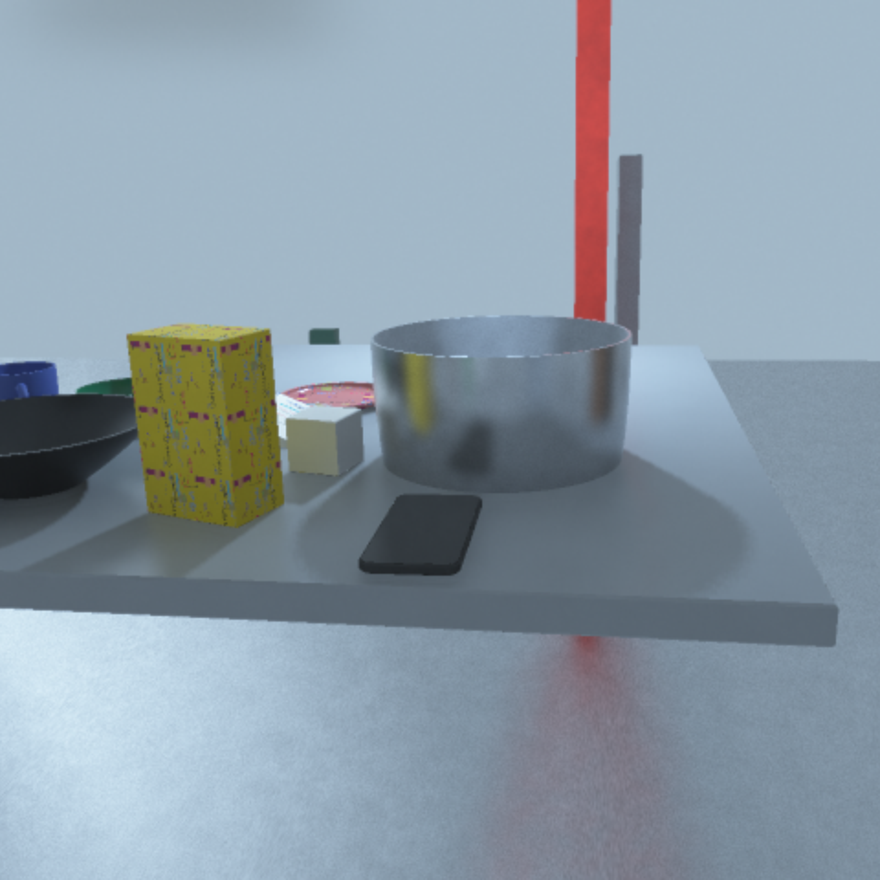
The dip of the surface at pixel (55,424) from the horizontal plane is 39°.
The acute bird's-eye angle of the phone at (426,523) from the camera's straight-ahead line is 9°.
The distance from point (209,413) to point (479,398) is 21.7 cm.
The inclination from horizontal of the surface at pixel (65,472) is 38°.
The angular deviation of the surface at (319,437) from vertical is 0°.
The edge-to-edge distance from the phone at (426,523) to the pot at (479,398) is 2.8 cm.
